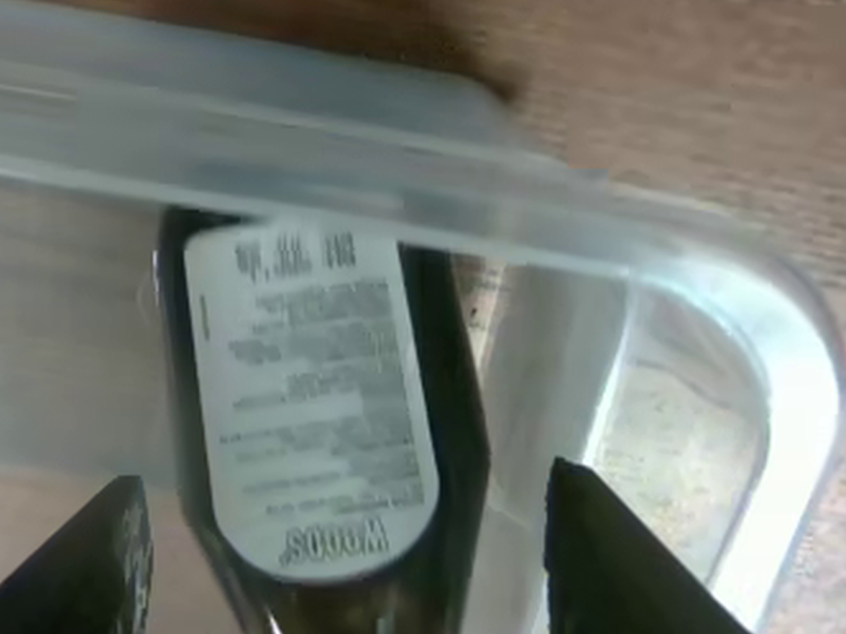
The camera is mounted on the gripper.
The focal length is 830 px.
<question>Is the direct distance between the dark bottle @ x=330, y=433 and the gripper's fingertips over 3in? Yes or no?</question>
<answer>no</answer>
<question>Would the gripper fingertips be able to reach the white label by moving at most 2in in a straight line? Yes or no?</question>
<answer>yes</answer>
